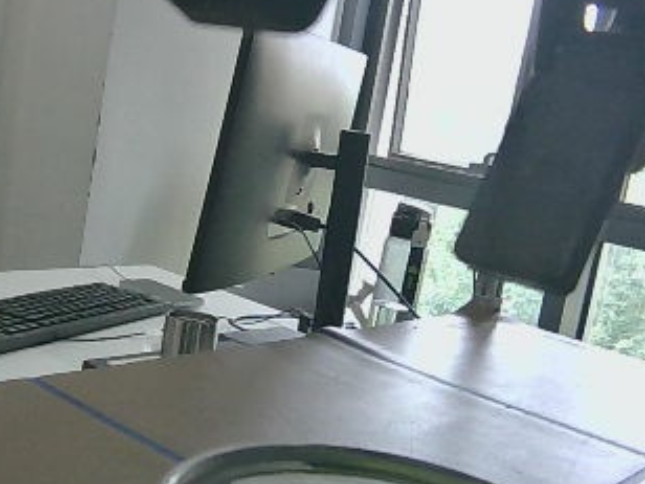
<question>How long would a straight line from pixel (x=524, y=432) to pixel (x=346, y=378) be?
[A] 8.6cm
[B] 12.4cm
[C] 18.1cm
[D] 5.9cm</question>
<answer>[C]</answer>
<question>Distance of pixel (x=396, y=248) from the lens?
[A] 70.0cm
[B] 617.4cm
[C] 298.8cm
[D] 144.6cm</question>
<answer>[D]</answer>
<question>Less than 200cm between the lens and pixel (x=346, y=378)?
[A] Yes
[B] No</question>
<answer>[A]</answer>
